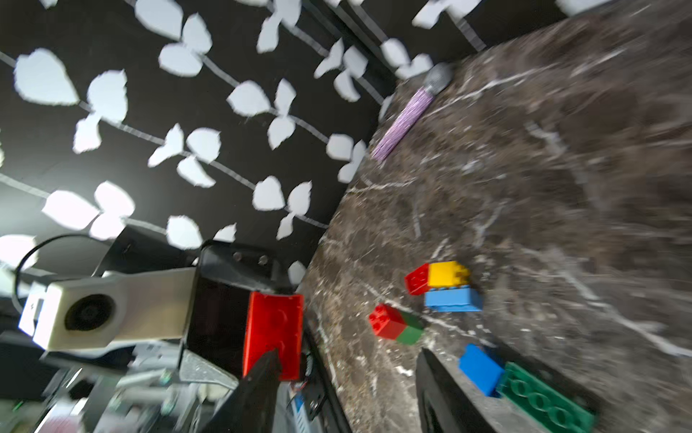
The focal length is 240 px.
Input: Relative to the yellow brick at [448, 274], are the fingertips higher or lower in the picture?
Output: Lower.
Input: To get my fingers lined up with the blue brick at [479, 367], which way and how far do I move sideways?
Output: Right: 15 cm.
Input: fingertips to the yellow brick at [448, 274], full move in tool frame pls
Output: Right: 14 cm, then down: 12 cm, then forward: 21 cm.
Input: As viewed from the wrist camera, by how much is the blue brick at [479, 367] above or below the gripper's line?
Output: Down: 16 cm.
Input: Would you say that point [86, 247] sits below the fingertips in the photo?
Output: No.
